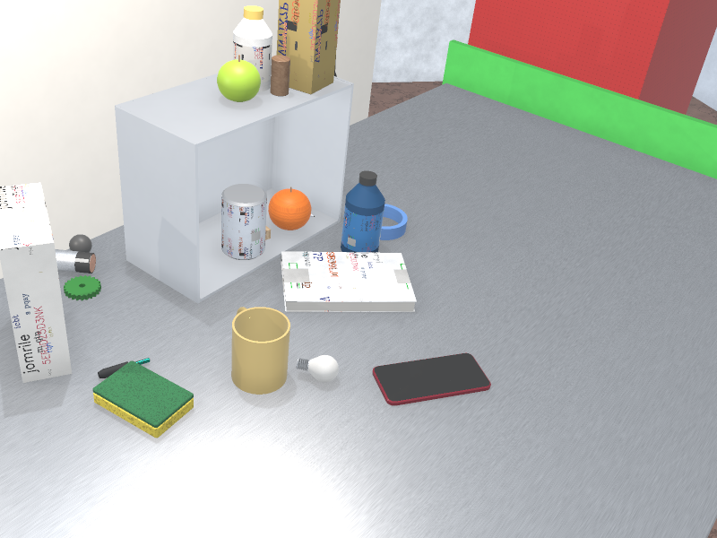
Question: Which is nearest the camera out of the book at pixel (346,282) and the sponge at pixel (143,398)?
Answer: sponge

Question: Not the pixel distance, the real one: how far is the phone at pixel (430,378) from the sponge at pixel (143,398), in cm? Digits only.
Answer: 39

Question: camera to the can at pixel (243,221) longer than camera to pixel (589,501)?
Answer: yes

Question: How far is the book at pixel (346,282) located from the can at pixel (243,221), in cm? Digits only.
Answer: 19

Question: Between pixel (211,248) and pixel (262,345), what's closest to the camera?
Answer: pixel (262,345)

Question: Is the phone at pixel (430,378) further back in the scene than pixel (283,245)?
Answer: no

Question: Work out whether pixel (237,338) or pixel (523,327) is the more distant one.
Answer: pixel (523,327)

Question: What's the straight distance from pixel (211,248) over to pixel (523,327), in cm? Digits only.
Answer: 54

